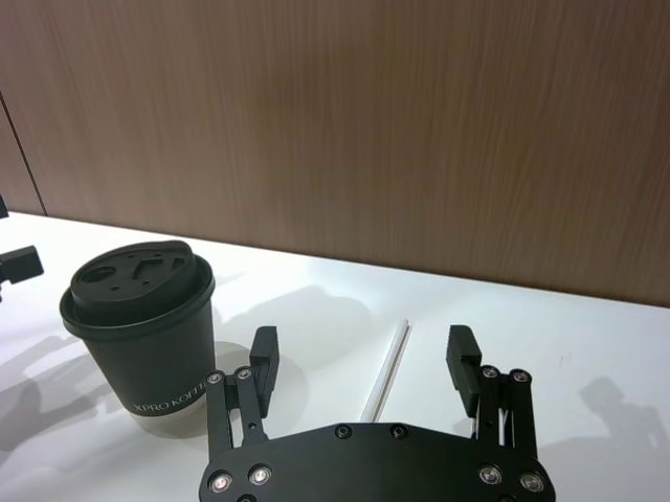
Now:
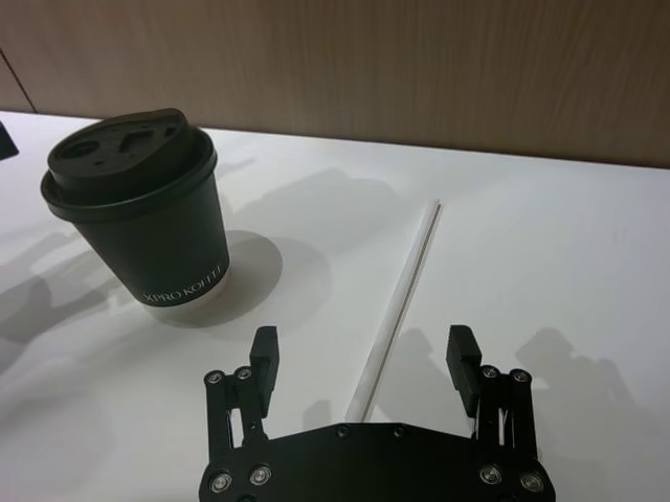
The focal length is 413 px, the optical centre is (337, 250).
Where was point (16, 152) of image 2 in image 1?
[41, 271]
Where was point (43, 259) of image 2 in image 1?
[37, 362]
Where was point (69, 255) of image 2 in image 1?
[63, 359]
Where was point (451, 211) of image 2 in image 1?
[419, 331]
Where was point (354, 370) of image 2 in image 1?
hidden
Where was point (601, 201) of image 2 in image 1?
[549, 326]
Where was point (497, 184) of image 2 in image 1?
[460, 307]
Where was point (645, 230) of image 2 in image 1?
[586, 355]
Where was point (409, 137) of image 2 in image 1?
[384, 259]
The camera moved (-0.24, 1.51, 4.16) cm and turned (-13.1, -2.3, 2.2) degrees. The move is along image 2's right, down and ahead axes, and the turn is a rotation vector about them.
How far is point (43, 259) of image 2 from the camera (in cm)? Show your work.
In image 1: (37, 362)
Lens distortion: small
Without the rotation = (37, 362) rotated by (13.1, 2.3, -2.2) degrees = (74, 274)
Parallax in x = 74 - 43 = 31 px
Pixels from centre = 74 - 337 = -263 px
Depth = (focal length * move right - pixels from centre * move ahead) / parallax = (413 * (-0.24) - (-263) * 4.16) / 31 = (-99.12 - (-1094.08)) / 31 = 994.96 / 31 = 32.1 cm
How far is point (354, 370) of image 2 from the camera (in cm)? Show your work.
In image 1: hidden, so can't triangulate
Depth by eye ~ 22.6 cm
